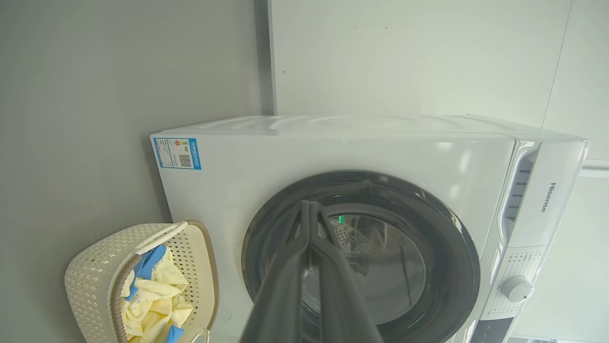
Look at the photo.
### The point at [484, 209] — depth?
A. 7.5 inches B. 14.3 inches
B

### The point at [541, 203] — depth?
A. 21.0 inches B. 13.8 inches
B

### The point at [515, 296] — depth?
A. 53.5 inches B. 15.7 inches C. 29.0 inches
B

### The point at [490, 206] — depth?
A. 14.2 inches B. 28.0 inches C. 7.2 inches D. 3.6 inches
A

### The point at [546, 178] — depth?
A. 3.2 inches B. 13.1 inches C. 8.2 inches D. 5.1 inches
B

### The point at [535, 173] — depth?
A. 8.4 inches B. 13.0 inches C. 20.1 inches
B

